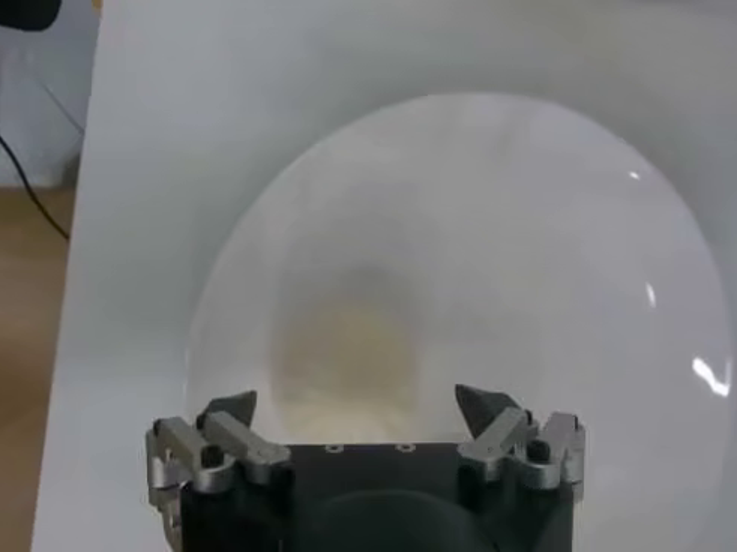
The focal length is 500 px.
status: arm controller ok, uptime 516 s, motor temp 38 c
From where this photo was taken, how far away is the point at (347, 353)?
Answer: ~10.7 inches.
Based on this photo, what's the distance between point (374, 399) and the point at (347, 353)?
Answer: ~1.2 inches.
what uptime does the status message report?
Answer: the uptime is 516 s.
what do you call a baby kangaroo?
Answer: a joey
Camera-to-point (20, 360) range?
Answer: ~35.6 inches.
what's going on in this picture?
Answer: a robot gripper is hovering over a big round white dish on a white table, with a brown floor and a black cable off to the left.
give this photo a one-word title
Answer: gripper
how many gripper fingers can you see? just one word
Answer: two
